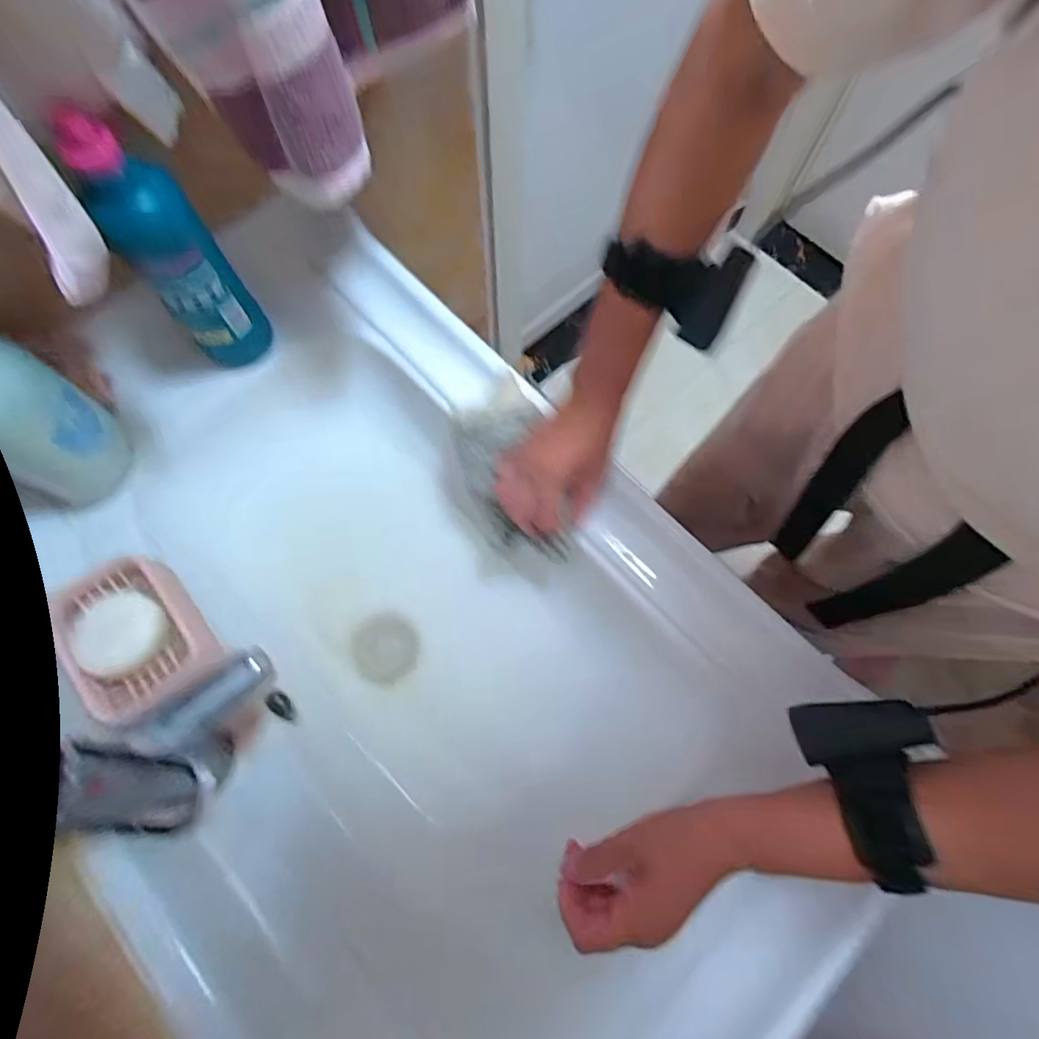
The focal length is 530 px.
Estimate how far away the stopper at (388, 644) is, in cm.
57.8
